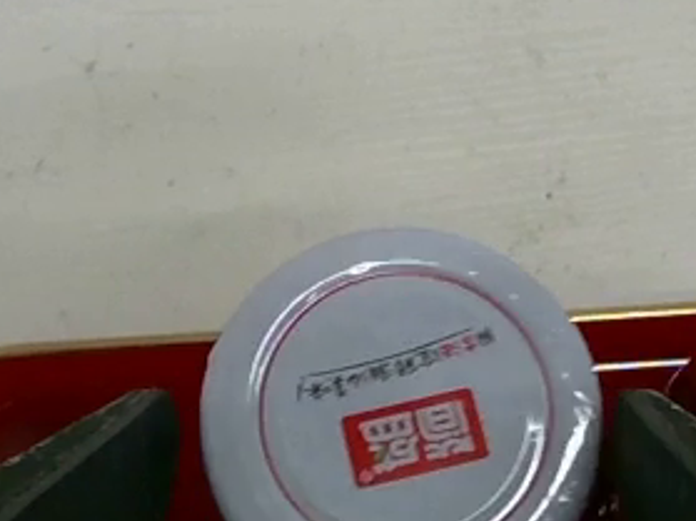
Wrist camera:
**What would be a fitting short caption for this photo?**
Gripper poised around a white-lidded container

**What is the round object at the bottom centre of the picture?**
It is a whitish lid, apparently on a jar or container, with a printed label.

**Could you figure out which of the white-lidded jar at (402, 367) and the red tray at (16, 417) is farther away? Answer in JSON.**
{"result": "red tray"}

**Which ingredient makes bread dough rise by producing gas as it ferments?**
Yeast

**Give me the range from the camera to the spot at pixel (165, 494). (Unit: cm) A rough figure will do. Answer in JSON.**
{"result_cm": 15}

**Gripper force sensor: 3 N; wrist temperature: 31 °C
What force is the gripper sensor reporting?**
The gripper force sensor reports 3 N.

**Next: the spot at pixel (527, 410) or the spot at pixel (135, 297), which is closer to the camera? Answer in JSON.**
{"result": "spot at pixel (527, 410)"}

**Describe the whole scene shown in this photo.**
A round, whitish lid with a red printed label sits between two dark gripper fingers. Beneath it is a glossy red surface with a gold-coloured edge, and a pale, slightly marked surface fills the upper part of the view.

